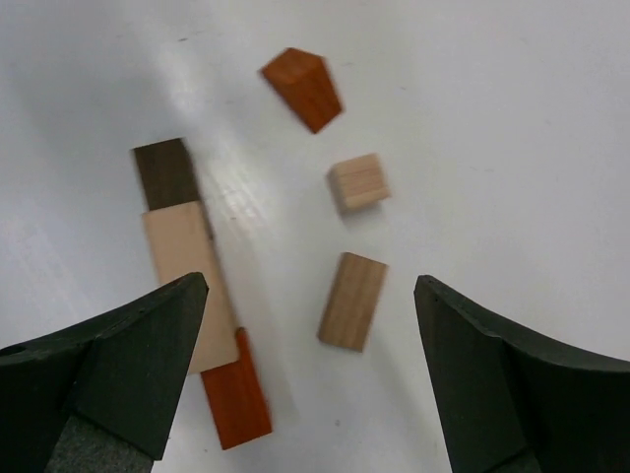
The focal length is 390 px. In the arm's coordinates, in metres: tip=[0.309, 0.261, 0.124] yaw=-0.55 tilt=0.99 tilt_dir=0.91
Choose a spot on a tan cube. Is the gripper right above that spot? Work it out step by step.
Tan cube: pixel (357, 179)
Spot straight below the gripper: (288, 280)
Gap right in the picture ≈ 0.040 m
Gap up in the picture ≈ 0.063 m
Picture right, in the arm's axes = (cos(yaw), sin(yaw)) = (cos(-0.55), sin(-0.55)) = (0.853, -0.523)
Picture up, in the arm's axes = (-sin(yaw), cos(yaw)) = (0.523, 0.853)
Move = gap right × picture right + gap up × picture up = 0.040 × (0.853, -0.523) + 0.063 × (0.523, 0.853) = (0.067, 0.033) m
Target = tip + move = (0.309, 0.261) + (0.067, 0.033) = (0.376, 0.294) m
Length of the move = √(0.067² + 0.033²) = 0.075 m
Lined up (within 0.02 m)? 0.075 ≥ 0.02, so no
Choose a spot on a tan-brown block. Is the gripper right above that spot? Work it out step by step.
Tan-brown block: pixel (182, 250)
Spot straight below the gripper: (288, 280)
Gap right in the picture ≈ -0.059 m
Gap up in the picture ≈ 0.016 m
Picture right, in the arm's axes = (cos(yaw), sin(yaw)) = (cos(-0.55), sin(-0.55)) = (0.853, -0.523)
Picture up, in the arm's axes = (-sin(yaw), cos(yaw)) = (0.523, 0.853)
Move = gap right × picture right + gap up × picture up = -0.059 × (0.853, -0.523) + 0.016 × (0.523, 0.853) = (-0.042, 0.045) m
Target = tip + move = (0.309, 0.261) + (-0.042, 0.045) = (0.267, 0.306) m
Length of the move = √((-0.042)² + 0.045²) = 0.062 m
Lined up (within 0.02 m)? 0.062 ≥ 0.02, so no
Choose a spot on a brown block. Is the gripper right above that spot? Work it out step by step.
Brown block: pixel (298, 74)
Spot straight below the gripper: (288, 280)
Gap right in the picture ≈ 0.002 m
Gap up in the picture ≈ 0.128 m
Picture right, in the arm's axes = (cos(yaw), sin(yaw)) = (cos(-0.55), sin(-0.55)) = (0.853, -0.523)
Picture up, in the arm's axes = (-sin(yaw), cos(yaw)) = (0.523, 0.853)
Move = gap right × picture right + gap up × picture up = 0.002 × (0.853, -0.523) + 0.128 × (0.523, 0.853) = (0.069, 0.108) m
Target = tip + move = (0.309, 0.261) + (0.069, 0.108) = (0.378, 0.369) m
Length of the move = √(0.069² + 0.108²) = 0.128 m
Lined up (within 0.02 m)? 0.128 ≥ 0.02, so no
